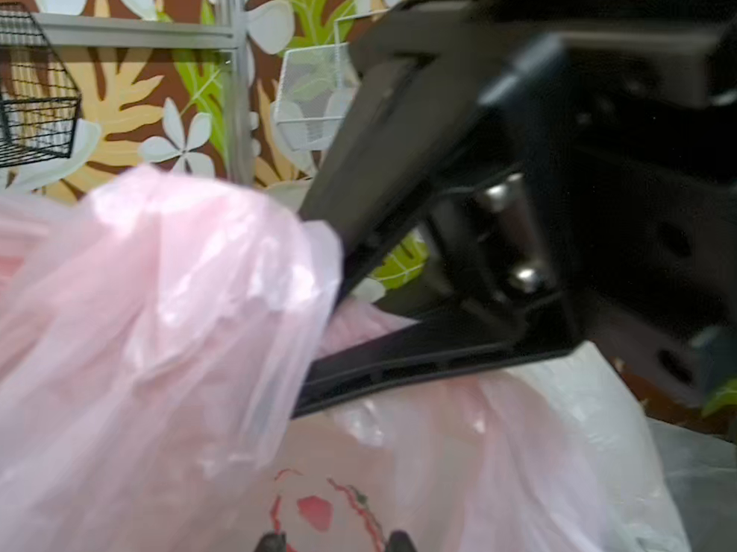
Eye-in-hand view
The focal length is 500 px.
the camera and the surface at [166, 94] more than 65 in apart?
nope
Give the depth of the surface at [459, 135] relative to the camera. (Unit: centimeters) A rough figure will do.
About 9 cm.
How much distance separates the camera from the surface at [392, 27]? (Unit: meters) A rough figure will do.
0.12 m or so.
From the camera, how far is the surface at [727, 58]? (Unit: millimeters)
71 mm, roughly.
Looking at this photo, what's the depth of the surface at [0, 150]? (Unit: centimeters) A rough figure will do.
That's 52 cm.
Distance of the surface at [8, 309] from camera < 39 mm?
nope
